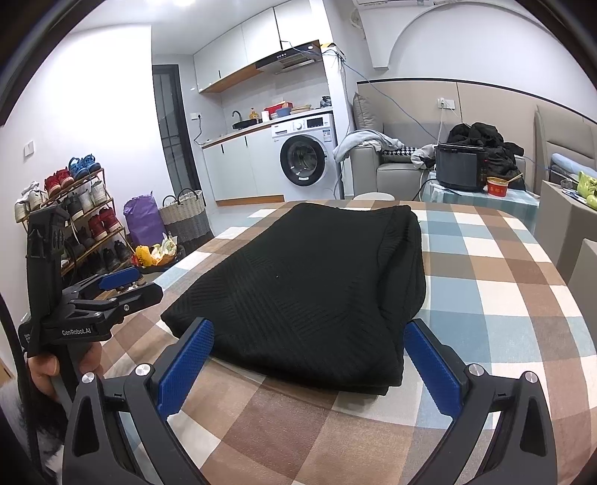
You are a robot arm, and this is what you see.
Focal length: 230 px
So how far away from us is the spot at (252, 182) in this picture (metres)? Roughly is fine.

I'd say 2.65 m.

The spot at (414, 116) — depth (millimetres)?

The depth is 1810 mm.

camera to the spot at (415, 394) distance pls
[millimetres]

I'd say 141 mm.

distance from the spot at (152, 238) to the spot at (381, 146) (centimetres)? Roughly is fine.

It's about 195 cm.

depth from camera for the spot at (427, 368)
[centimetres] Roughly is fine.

8 cm or so.

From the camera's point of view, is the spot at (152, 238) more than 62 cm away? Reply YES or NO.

YES

